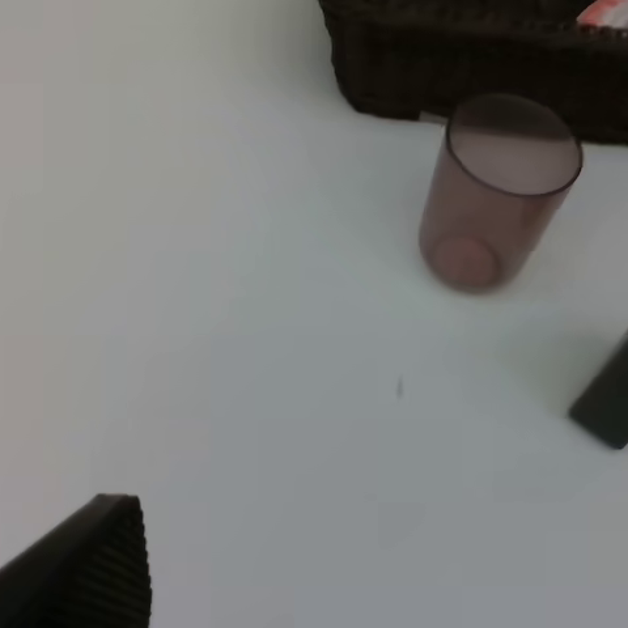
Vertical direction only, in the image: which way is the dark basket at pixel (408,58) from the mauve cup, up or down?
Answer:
Up.
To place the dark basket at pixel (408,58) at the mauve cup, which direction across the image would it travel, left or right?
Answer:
Right.
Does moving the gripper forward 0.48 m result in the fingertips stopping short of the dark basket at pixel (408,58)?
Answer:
Nope.
